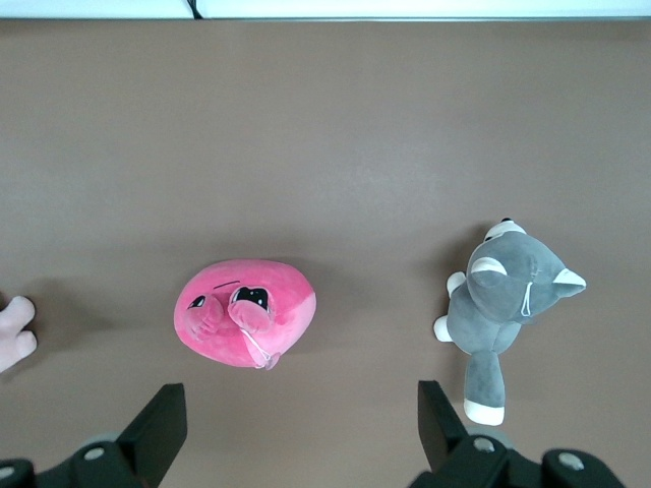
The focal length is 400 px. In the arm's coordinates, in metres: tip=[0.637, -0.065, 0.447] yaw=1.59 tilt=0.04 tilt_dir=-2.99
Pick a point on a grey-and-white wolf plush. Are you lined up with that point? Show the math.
Grey-and-white wolf plush: at (504, 299)
Spot straight below the gripper: (320, 262)
Gap right in the image ~ 0.224 m
Gap up in the image ~ -0.032 m
Image right, in the arm's axes = (cos(yaw), sin(yaw)) = (cos(1.59), sin(1.59)) = (-0.019, 1.000)
Image up, in the arm's axes = (-sin(yaw), cos(yaw)) = (-1.000, -0.019)
Move = gap right * image right + gap up * image up = 0.224 * (-0.019, 1.000) + (-0.032) * (-1.000, -0.019) = (0.028, 0.225) m
New position = tip + move = (0.637, -0.065) + (0.028, 0.225) = (0.665, 0.160) m
Distance to move = sqrt(0.028**2 + 0.225**2) = 0.227 m
Lined up (within 0.02 m)? 0.227 >= 0.02, so no
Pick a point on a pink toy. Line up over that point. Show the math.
Pink toy: at (245, 310)
Spot straight below the gripper: (320, 262)
Gap right in the image ~ -0.079 m
Gap up in the image ~ -0.030 m
Image right, in the arm's axes = (cos(yaw), sin(yaw)) = (cos(1.59), sin(1.59)) = (-0.019, 1.000)
Image up, in the arm's axes = (-sin(yaw), cos(yaw)) = (-1.000, -0.019)
Move = gap right * image right + gap up * image up = -0.079 * (-0.019, 1.000) + (-0.030) * (-1.000, -0.019) = (0.032, -0.078) m
New position = tip + move = (0.637, -0.065) + (0.032, -0.078) = (0.669, -0.143) m
Distance to move = sqrt(0.032**2 + (-0.078)**2) = 0.084 m
Already lined up (within 0.02 m)? 0.084 >= 0.02, so no
